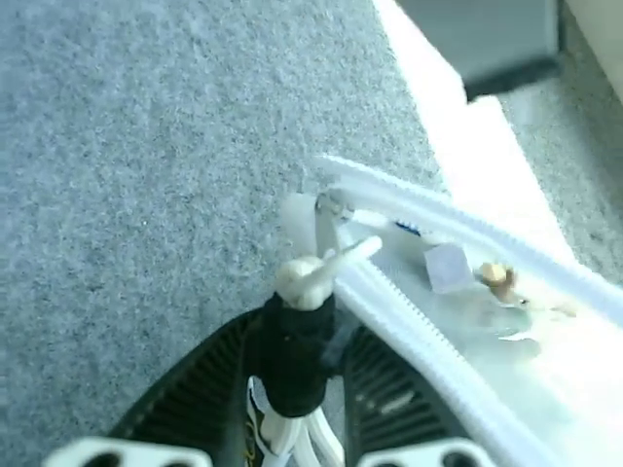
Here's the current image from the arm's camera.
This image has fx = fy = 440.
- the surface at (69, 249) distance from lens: 0.188 meters
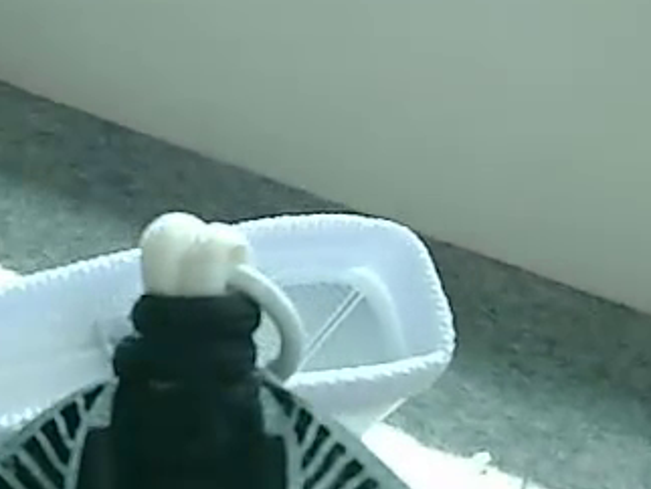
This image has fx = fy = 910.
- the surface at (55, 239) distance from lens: 0.469 meters
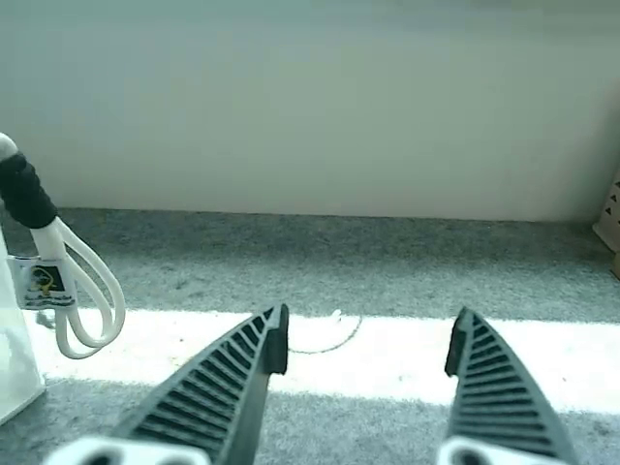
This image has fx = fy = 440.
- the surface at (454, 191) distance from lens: 0.501 meters
